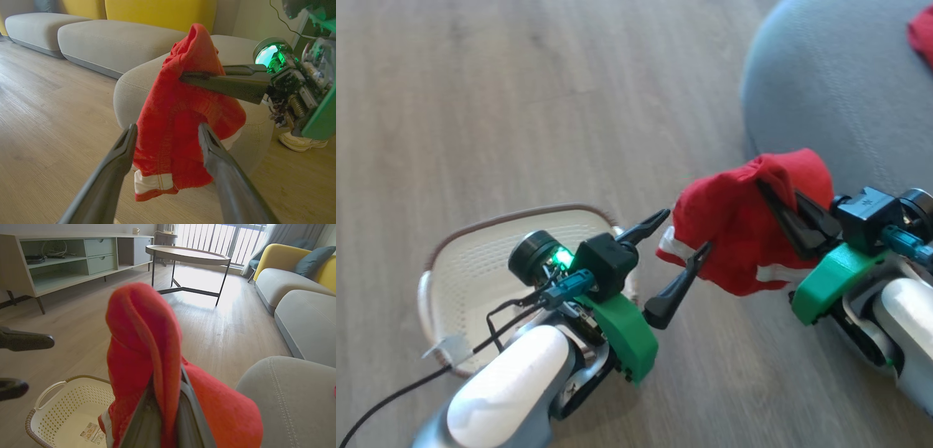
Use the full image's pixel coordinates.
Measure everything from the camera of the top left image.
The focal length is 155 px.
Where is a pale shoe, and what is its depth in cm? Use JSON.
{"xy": [300, 143], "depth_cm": 74.2}
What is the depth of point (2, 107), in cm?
90.9
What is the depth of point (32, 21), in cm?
146.5
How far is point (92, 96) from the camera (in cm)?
105.4
